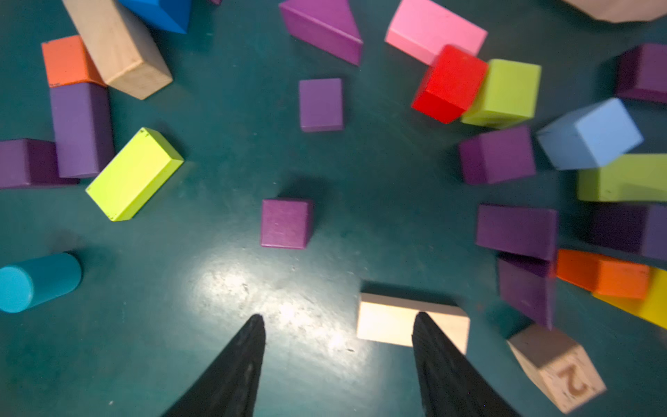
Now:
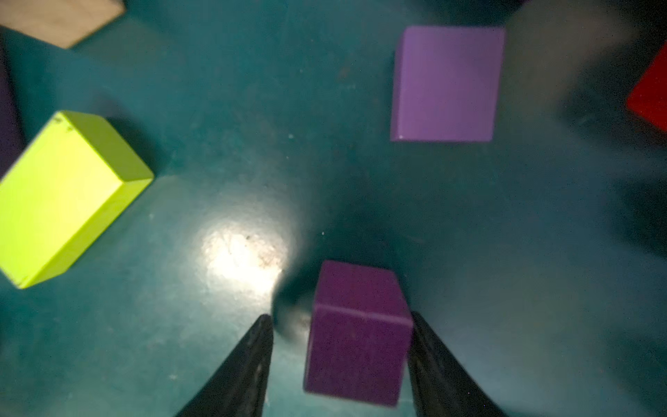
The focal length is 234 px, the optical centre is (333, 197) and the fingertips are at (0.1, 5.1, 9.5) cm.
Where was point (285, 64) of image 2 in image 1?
[251, 100]
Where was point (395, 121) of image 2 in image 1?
[300, 119]
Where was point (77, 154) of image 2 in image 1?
[149, 147]
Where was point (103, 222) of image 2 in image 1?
[157, 184]
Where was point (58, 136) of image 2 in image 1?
[141, 139]
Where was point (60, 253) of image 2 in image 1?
[135, 201]
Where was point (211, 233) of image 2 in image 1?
[213, 188]
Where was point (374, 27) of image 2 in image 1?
[292, 80]
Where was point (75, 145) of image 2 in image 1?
[149, 143]
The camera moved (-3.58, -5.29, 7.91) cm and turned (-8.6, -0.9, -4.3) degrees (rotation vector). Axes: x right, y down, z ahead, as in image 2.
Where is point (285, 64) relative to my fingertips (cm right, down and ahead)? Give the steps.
Match in image 1: (251, 100)
Lens distortion: small
With the camera's turn undone = (251, 100) rotated by (8.6, 0.9, 4.3) degrees = (258, 50)
Parallax in x = 258 − 285 = -27 px
Pixels from centre = 258 − 333 = -75 px
Depth = (focal length × move right − pixels from centre × move ahead) / parallax = (234 × (-3.58) − (-75) × 7.91) / (-27) = (-837.72 − (-593.25)) / (-27) = -244.47 / (-27) = 9.1 cm
Right of the camera ≈ -1.9 cm
Down from the camera ≈ -4.8 cm
Offset = (right, down, depth) − fingertips = (-1.9, -4.8, 9.1) − (0.1, 5.1, 9.5) = (-2.0, -9.9, -0.4) cm
Between the fingers? no
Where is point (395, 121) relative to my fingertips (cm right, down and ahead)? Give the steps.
Match in image 1: (300, 119)
Lens distortion: small
With the camera's turn undone = (300, 119) rotated by (8.6, 0.9, 4.3) degrees = (309, 75)
Parallax in x = 309 − 395 = -86 px
Pixels from centre = 309 − 333 = -24 px
Depth = (focal length × move right − pixels from centre × move ahead) / parallax = (234 × (-3.58) − (-24) × 7.91) / (-86) = (-837.72 − (-189.84)) / (-86) = -647.88 / (-86) = 7.5 cm
Right of the camera ≈ 2.0 cm
Down from the camera ≈ -2.2 cm
Offset = (right, down, depth) − fingertips = (2.0, -2.2, 7.5) − (0.1, 5.1, 9.5) = (1.9, -7.3, -2.0) cm
Between the fingers? no
